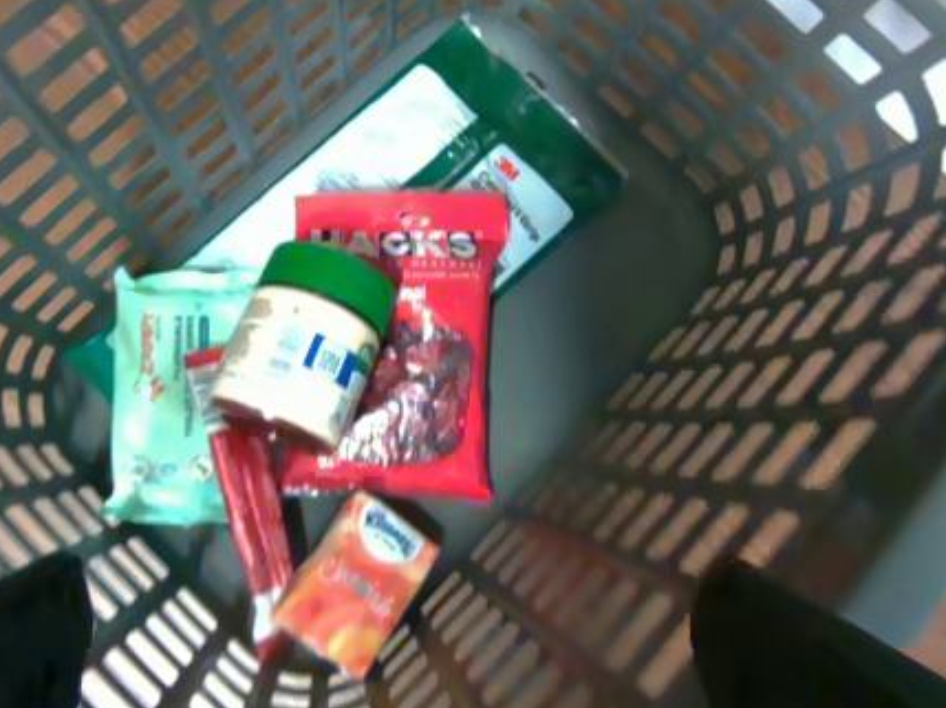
Discarding the one that sits lower in the picture, which of the red packet located at (415, 305) or the red stick located at (245, 503) is kept? The red packet.
If you had to point to where the pale green pouch located at (146, 384) is, would you point right or left of centre? Left.
Stitching this image onto the right end of a panorama, would the red stick located at (245, 503) sit nearer the stitch line than the far edge? Yes.
Swinging the camera to the left, is the red stick located at (245, 503) lost from view later or earlier than the middle of the current shot? Later.
